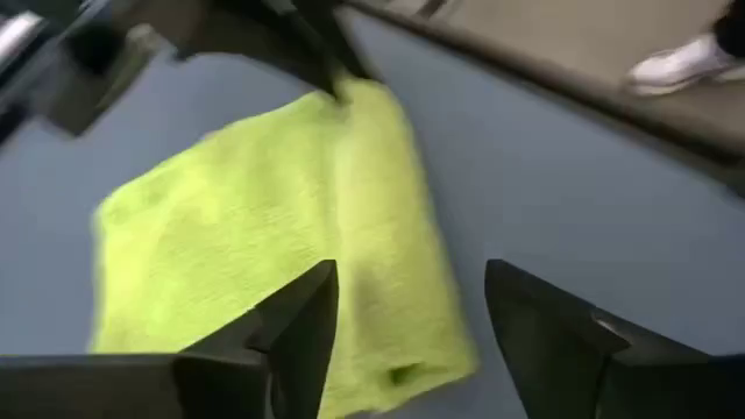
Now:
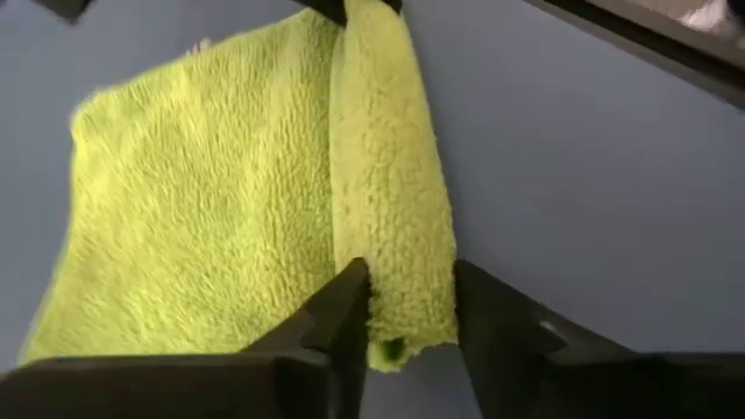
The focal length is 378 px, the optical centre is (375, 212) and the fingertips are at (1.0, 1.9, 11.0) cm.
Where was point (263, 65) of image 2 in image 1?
[269, 148]
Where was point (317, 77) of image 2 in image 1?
[320, 154]
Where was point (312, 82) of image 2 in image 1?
[315, 159]
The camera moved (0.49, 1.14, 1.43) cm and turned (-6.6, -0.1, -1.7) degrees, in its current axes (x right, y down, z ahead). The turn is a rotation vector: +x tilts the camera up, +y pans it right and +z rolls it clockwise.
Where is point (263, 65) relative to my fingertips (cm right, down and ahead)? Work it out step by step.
Same point in image 1: (269, 148)
Lens distortion: small
With the camera's turn undone = (269, 148) rotated by (6.6, 0.1, 1.7) degrees = (269, 99)
Disparity in y = 99 - 65 = 34 px
Pixels from centre = 99 - 212 = -113 px
Depth = (focal length · move down - pixels from centre · move ahead) / disparity = (378 · 1.14 - (-113) · 1.43) / 34 = (430.92 - (-161.59)) / 34 = 592.51 / 34 = 17.4 cm
Right of the camera = (x - centre x) · depth / focal length = (263 - 375) · 17.4 / 378 = -5.2 cm
Down from the camera = (y - centre y) · depth / focal length = (65 - 212) · 17.4 / 378 = -6.8 cm
From the fingertips = (right, down, depth) - fingertips = (-5.2, -6.8, 17.4) - (1.0, 1.9, 11.0) = (-6.2, -8.7, 6.4) cm
Would the fingertips close on that exact spot? no
